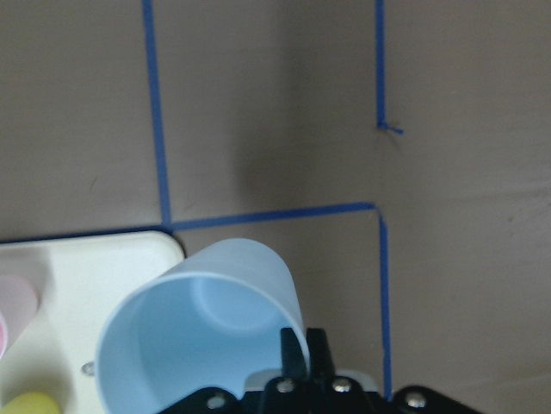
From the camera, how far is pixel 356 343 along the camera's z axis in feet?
1.529

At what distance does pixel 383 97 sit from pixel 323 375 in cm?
38.3

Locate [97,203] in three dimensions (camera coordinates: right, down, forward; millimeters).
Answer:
(-183, -5, 406)

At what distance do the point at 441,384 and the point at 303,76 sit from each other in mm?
403

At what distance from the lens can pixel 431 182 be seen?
1.530 feet

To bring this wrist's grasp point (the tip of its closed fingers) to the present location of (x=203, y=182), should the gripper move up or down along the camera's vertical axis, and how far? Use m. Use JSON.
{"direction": "up", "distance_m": 0.085}

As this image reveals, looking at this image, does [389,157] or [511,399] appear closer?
[389,157]

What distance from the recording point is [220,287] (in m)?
0.206

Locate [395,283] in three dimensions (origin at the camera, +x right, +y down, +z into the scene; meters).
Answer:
(0.138, 0.088, 0.469)

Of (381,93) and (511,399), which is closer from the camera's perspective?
(381,93)

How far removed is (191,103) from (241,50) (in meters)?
0.076

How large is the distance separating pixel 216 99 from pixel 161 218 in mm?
137

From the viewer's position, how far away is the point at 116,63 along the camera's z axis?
0.397 meters

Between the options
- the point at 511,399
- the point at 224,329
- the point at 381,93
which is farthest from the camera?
the point at 511,399

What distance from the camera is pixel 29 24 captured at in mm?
382

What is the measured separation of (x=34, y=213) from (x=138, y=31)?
20.9 cm

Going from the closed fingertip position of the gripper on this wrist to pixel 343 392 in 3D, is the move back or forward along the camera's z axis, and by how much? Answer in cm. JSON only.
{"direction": "back", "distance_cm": 5.0}

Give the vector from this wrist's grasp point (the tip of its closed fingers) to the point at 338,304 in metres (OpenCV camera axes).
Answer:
(0.058, 0.052, 0.298)

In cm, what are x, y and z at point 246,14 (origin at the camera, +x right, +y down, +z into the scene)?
(-3.2, -20.1, 41.4)

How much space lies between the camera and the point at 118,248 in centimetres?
41.3

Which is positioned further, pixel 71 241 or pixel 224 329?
pixel 71 241

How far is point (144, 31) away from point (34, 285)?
277 millimetres

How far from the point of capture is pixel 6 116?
0.385 meters

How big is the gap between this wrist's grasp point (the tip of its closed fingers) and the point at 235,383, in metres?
0.041

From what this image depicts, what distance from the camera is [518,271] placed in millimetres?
502

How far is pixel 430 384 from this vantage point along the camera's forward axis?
488mm

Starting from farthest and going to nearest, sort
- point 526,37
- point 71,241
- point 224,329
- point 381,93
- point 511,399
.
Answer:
1. point 511,399
2. point 526,37
3. point 381,93
4. point 71,241
5. point 224,329
